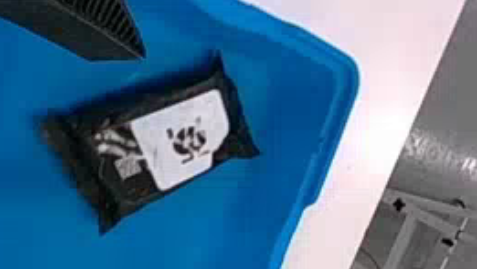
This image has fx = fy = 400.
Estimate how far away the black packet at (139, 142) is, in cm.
28.2
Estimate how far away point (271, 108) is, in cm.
34.6
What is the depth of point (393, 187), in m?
1.867
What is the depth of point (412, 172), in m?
1.912
